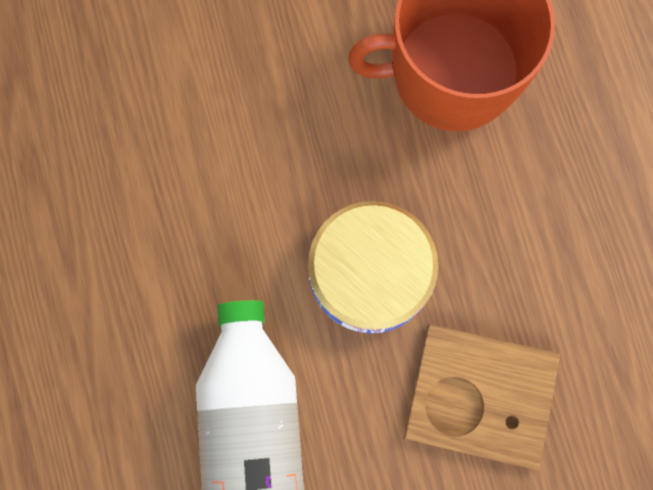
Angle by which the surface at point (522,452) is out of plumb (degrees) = 90
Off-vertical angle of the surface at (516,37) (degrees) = 7
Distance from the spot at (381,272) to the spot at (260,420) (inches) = 5
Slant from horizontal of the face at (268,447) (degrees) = 25
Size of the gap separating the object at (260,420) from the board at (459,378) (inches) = 3
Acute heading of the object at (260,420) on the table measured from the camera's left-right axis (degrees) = 85
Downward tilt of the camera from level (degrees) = 79
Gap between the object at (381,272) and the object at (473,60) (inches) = 3
